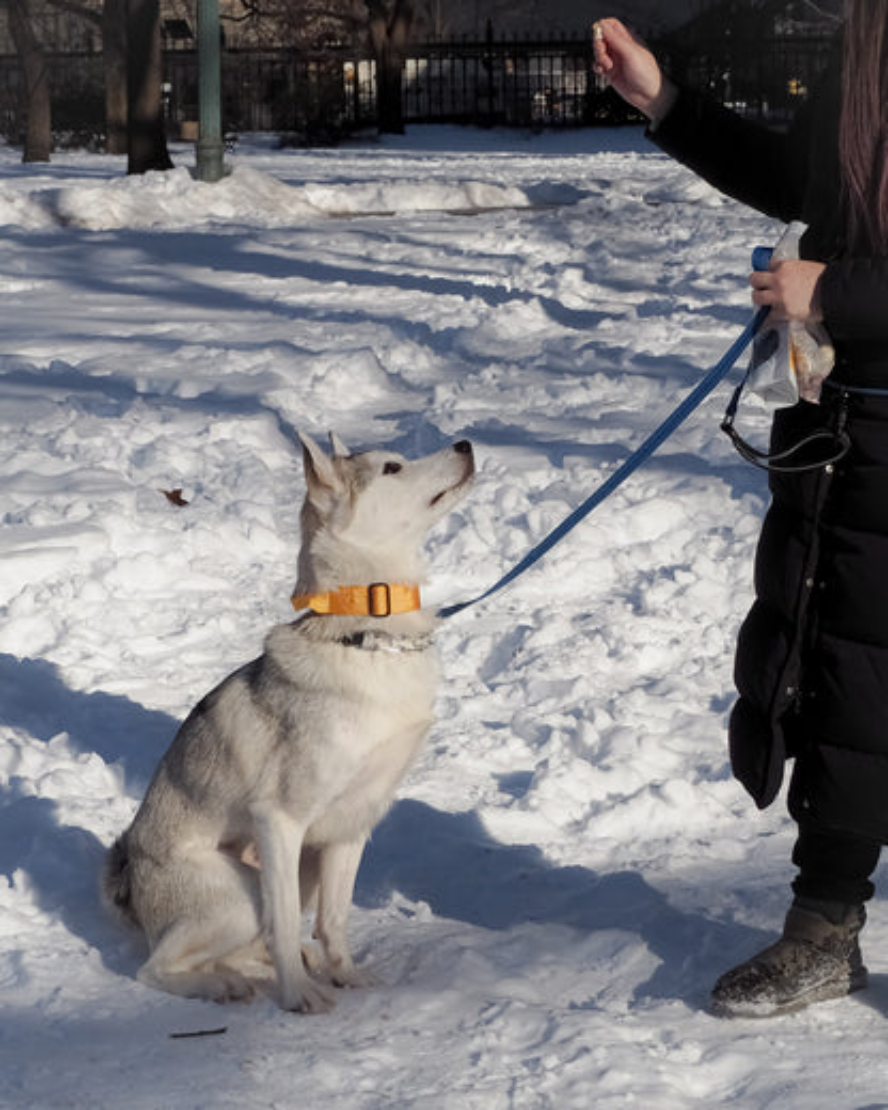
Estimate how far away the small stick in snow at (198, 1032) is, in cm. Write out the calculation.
Opposite edges: (169, 1037), (227, 1030)
Actual size ≈ 12.8 cm
Apparent size = √((227 − 169)² + (1037 − 1030)²) = 58 px
Focal length ≈ 1690 px
Depth = focal length × actual size / apparent size = 1690 × 12.8 / 58 = 373.0 cm
